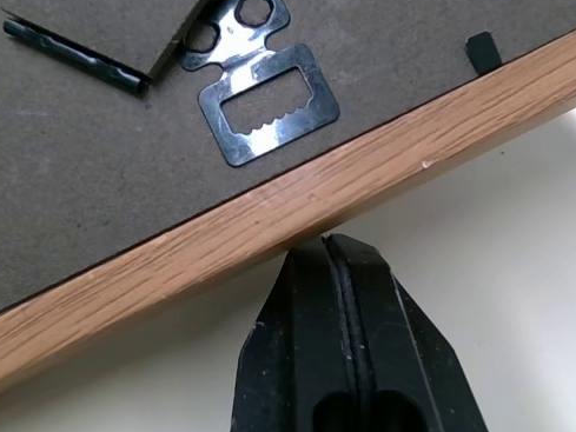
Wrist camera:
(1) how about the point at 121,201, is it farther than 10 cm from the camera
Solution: Nope
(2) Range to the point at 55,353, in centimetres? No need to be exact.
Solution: 8 cm
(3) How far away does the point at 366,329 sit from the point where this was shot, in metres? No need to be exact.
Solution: 0.07 m
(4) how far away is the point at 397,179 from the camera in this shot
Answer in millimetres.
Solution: 78 mm
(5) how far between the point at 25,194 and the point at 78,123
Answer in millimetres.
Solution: 17 mm
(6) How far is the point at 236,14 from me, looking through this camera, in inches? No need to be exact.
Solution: 4 in
